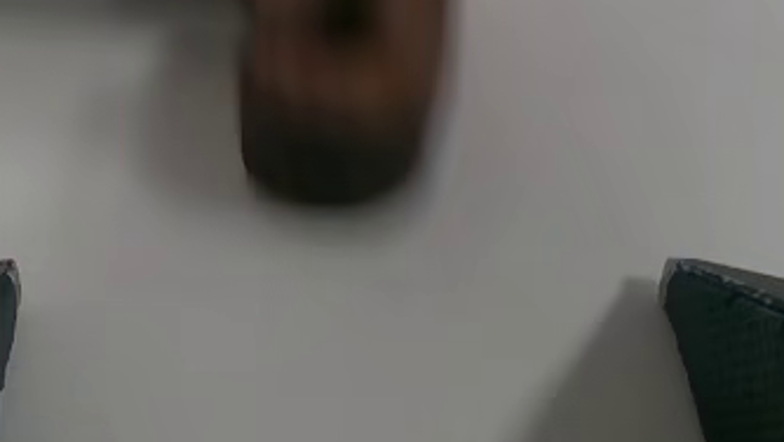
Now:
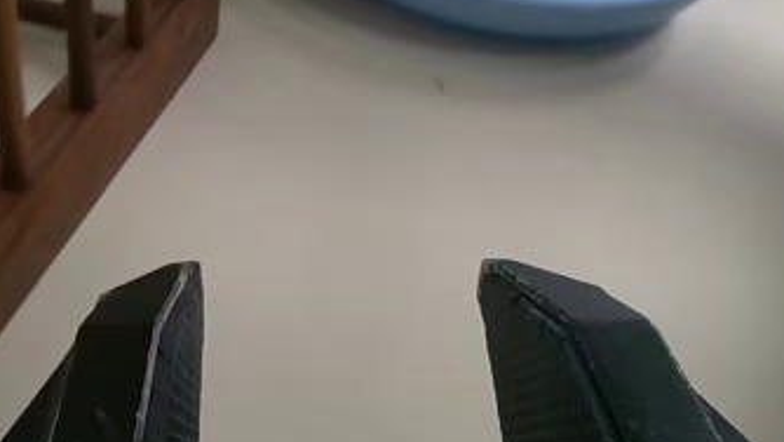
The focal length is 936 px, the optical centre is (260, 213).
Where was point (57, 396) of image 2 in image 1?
on the gripper
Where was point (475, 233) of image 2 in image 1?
out of view
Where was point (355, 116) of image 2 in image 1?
out of view
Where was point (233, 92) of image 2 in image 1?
out of view
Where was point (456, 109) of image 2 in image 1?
out of view
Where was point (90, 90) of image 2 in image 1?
out of view
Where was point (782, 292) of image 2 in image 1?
out of view
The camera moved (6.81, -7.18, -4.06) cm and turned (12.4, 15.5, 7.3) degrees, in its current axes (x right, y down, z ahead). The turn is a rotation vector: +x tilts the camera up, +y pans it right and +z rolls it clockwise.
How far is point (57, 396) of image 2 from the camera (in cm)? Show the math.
Same point in image 1: it moves with the camera, so can't triangulate
Depth by eye ~ 7.8 cm
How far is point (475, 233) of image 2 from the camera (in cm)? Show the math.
Same point in image 1: out of view, so can't triangulate
Depth by eye ~ 27.7 cm
